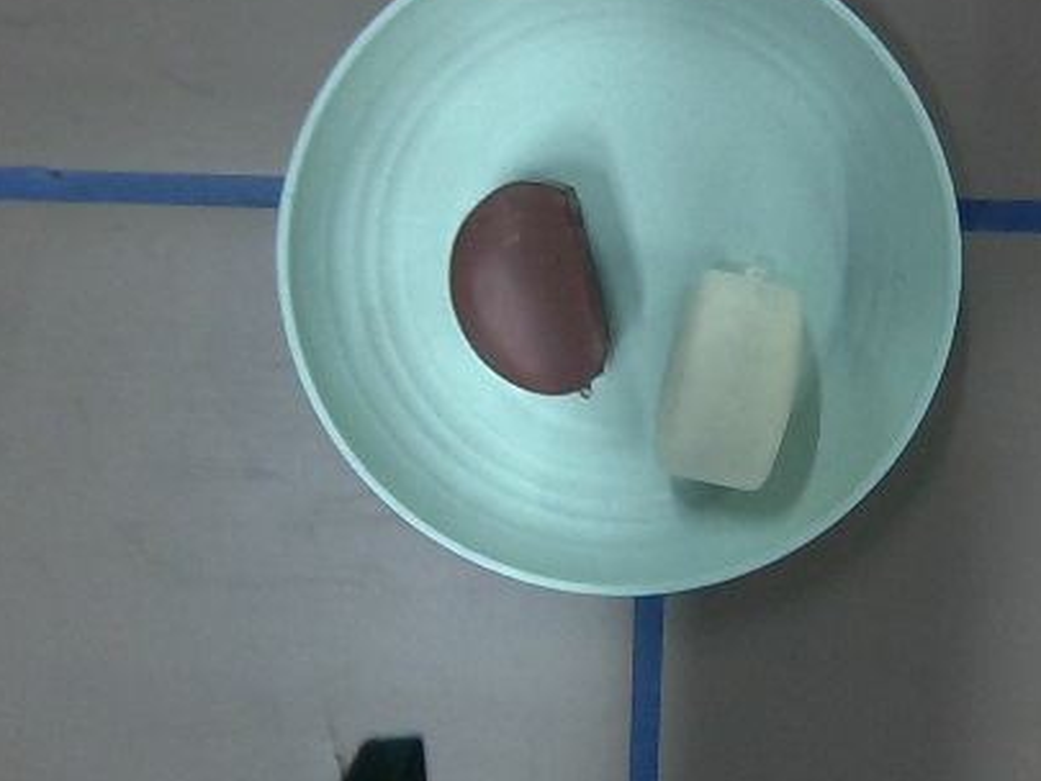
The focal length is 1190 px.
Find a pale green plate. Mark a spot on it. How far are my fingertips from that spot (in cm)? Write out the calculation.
Where the fingertips would meet: pixel (782, 762), depth ≈ 16.0 cm
Pale green plate: pixel (659, 68), depth ≈ 36.0 cm
Forward = object depth − fingertip depth = 36.0 − 16.0 = 20.0 cm
Right of the fingertips ≈ -2.3 cm
Down from the fingertips ≈ -13.8 cm
Distance = √(forward² + right² + down²) = √(20.0² + (-2.3)² + (-13.8)²) = 24.4 cm
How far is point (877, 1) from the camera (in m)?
0.358
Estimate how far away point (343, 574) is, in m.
0.394
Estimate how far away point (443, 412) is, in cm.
37.7
